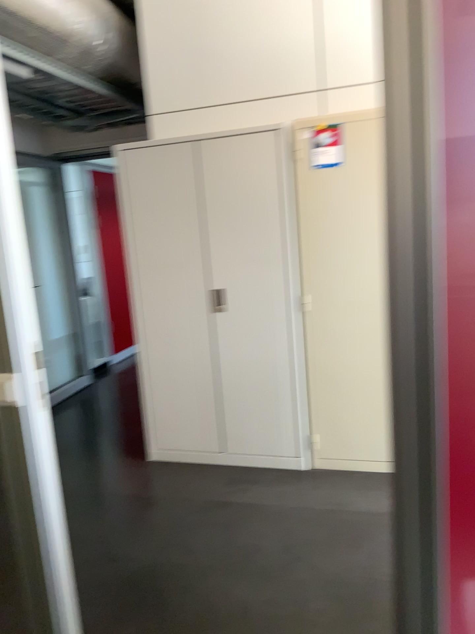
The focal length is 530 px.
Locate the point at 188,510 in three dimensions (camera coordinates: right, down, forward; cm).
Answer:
(-25, 98, 264)

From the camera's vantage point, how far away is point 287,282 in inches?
112

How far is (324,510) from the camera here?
255 cm

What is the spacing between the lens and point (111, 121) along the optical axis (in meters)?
4.28

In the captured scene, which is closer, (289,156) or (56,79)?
(289,156)

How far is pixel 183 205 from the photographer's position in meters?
2.94

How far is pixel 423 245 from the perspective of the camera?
1.05 metres

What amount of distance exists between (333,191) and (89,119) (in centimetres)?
243

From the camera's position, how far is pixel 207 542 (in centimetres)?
236

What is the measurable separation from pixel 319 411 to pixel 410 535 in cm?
179

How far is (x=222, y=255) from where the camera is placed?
2.92m

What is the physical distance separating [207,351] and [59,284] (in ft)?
8.10

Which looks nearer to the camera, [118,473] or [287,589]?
[287,589]

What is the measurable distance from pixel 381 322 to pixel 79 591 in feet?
6.14

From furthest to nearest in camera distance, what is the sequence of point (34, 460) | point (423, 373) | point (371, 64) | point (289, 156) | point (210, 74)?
point (210, 74) > point (371, 64) > point (289, 156) > point (34, 460) > point (423, 373)

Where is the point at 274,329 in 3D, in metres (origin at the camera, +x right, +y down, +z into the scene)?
(0.20, 0.08, 2.91)

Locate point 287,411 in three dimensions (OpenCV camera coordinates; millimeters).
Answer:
(274, 541, 2973)

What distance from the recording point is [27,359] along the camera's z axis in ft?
4.59

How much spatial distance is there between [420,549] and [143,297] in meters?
2.24

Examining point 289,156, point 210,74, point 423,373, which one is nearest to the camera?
point 423,373

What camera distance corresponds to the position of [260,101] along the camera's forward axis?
10.6ft

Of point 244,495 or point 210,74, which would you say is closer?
point 244,495

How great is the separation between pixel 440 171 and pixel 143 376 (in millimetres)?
2412
